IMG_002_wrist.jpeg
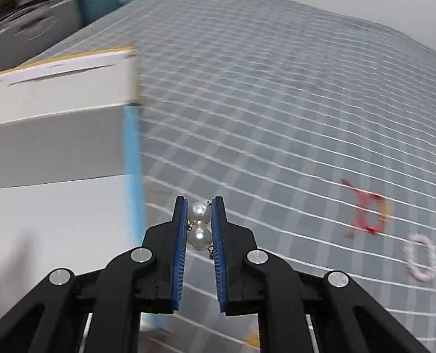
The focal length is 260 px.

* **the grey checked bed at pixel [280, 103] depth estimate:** 0.513m.
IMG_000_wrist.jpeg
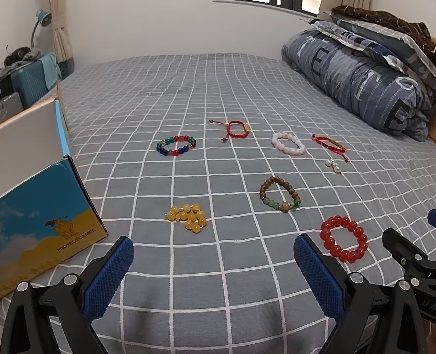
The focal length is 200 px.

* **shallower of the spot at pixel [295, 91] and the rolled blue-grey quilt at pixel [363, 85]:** The rolled blue-grey quilt at pixel [363, 85].
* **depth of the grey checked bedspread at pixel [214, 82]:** 0.759m.
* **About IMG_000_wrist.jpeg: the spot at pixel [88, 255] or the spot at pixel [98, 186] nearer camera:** The spot at pixel [88, 255].
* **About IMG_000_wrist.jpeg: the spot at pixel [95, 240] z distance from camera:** 0.190m.
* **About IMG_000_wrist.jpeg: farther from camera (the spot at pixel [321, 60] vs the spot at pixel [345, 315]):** The spot at pixel [321, 60].
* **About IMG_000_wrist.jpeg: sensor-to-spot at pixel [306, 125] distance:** 0.471m.
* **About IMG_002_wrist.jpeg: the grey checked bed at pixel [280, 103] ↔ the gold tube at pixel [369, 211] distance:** 0.284m.
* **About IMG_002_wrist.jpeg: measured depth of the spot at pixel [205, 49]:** 0.664m.
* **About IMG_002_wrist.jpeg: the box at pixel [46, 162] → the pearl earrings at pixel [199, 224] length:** 0.290m.
